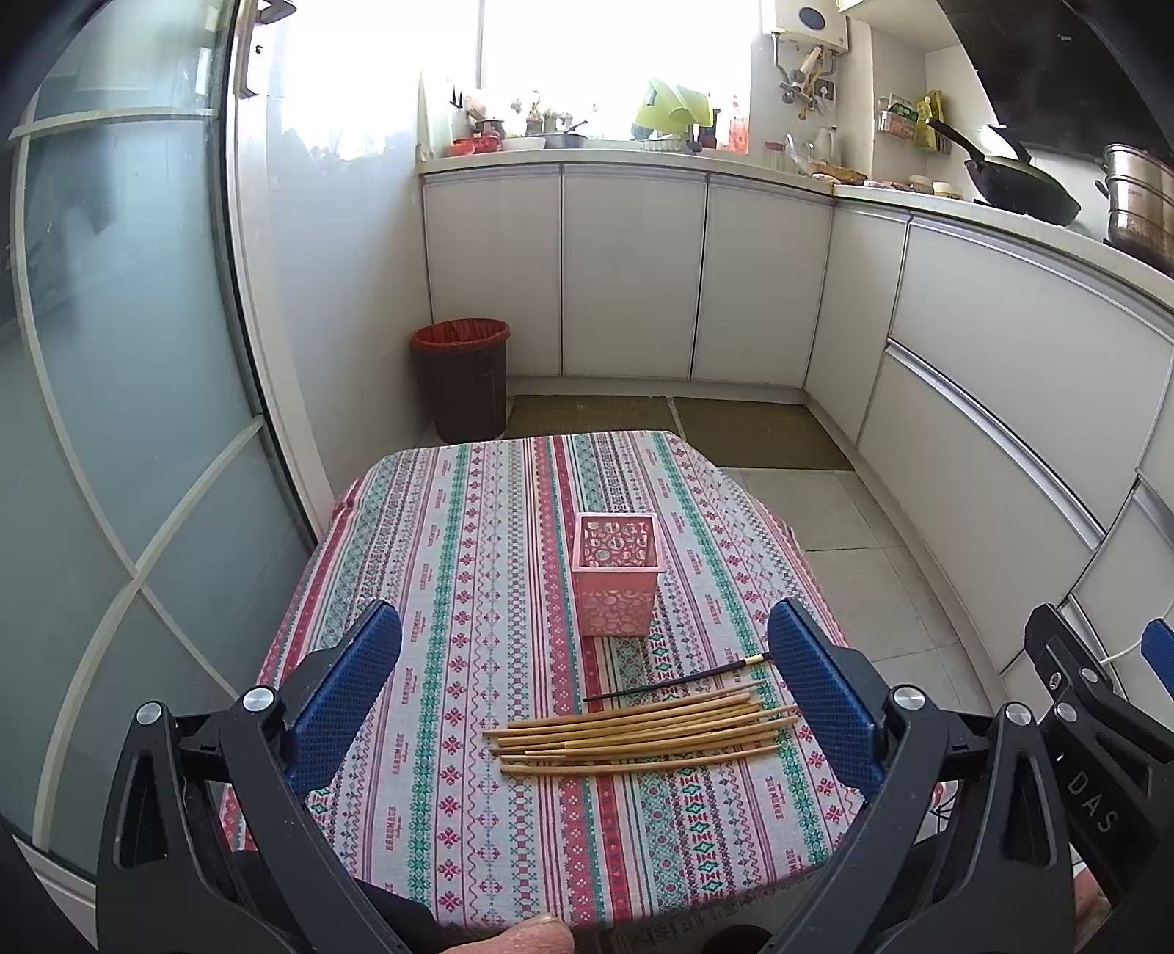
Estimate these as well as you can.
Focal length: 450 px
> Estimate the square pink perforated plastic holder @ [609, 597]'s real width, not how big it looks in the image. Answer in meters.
0.073 meters
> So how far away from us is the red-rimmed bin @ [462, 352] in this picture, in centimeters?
104.7 centimeters
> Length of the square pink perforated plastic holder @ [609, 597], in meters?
0.121 meters
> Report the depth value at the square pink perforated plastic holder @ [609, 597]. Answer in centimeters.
39.5 centimeters
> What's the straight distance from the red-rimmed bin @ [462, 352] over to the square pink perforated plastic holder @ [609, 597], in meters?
0.838 meters
